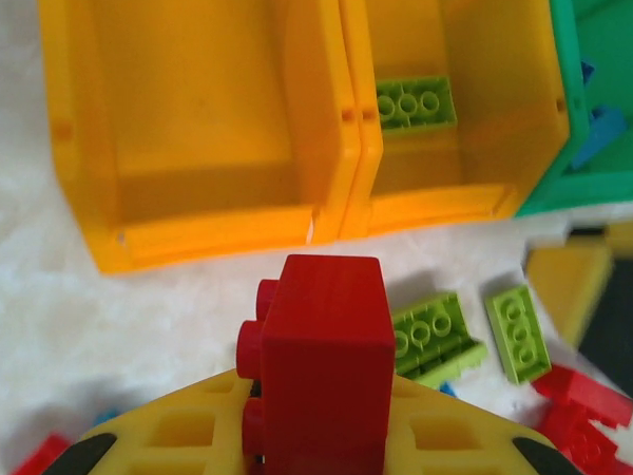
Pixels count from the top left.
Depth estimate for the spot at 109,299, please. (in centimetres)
22.2 centimetres, roughly.
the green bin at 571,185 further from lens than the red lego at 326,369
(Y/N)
Y
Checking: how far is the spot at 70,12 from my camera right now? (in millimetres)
I'd estimate 162 millimetres.
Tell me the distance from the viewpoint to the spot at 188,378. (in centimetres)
Its depth is about 23.2 centimetres.
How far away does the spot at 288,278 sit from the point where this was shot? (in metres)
Maybe 0.073 metres.
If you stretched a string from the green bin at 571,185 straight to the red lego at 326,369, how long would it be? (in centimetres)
roughly 26.4 centimetres
